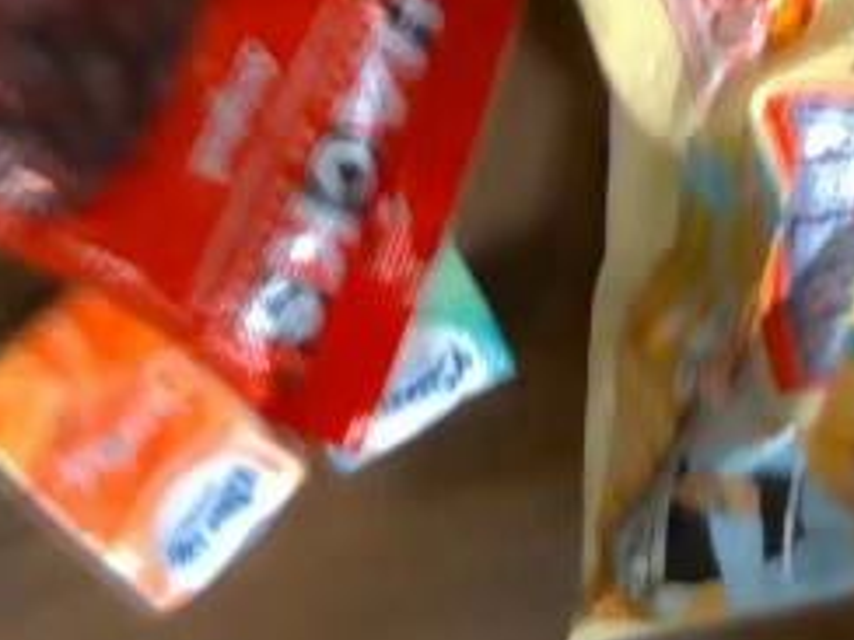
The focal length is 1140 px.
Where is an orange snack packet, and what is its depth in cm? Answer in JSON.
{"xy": [96, 414], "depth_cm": 27.7}
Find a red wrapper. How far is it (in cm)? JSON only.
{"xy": [47, 64], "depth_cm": 25.4}
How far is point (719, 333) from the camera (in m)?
0.285
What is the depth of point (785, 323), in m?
0.282
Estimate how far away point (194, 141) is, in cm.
25.4
